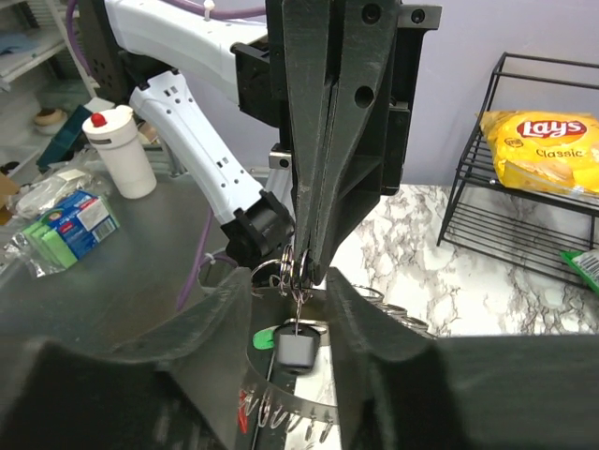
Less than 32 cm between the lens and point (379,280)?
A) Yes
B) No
B

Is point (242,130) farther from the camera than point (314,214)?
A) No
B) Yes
B

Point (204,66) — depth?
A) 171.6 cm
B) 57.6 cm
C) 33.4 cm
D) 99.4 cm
C

